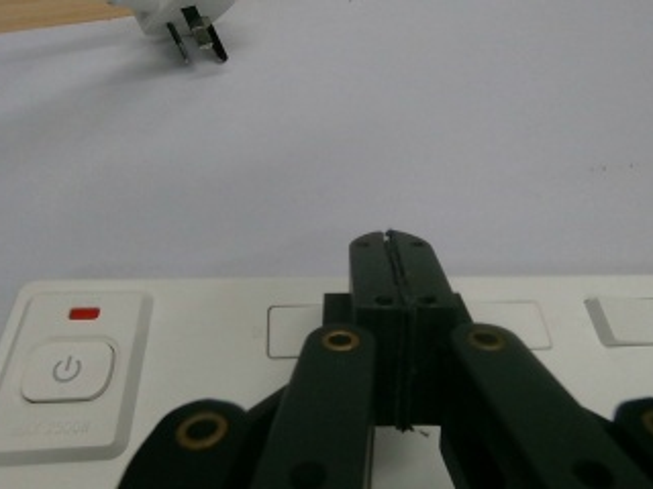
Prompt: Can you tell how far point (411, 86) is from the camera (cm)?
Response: 21.1

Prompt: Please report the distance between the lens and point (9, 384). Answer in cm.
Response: 9.8

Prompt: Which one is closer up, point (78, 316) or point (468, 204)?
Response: point (78, 316)

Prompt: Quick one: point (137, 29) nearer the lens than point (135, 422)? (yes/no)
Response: no

